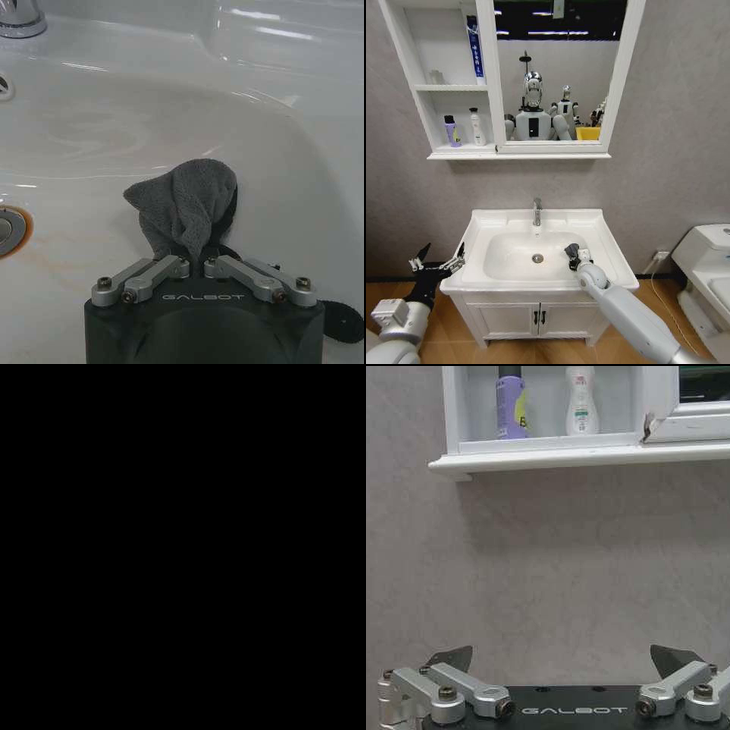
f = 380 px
Query: Hey, which is nearer the camera, the white bottle at (579, 394) or point (396, 500)?
Result: When the white bottle at (579, 394) and point (396, 500) are compared by distance to the camera, the closer is the white bottle at (579, 394).
Query: Hey, which is nearer the camera, point (419, 492) or the purple bottle at (512, 399)?
Result: When point (419, 492) and the purple bottle at (512, 399) are compared by distance to the camera, the closer is the purple bottle at (512, 399).
Query: Hey, which is nearer the camera, point (519, 655) or point (505, 382)?
Result: When point (519, 655) and point (505, 382) are compared by distance to the camera, the closer is point (505, 382).
Query: Estimate the distance from the camera to point (687, 498). (in centimetres) No need to be exact.
Result: Point (687, 498) has a depth from the camera of 63 cm.
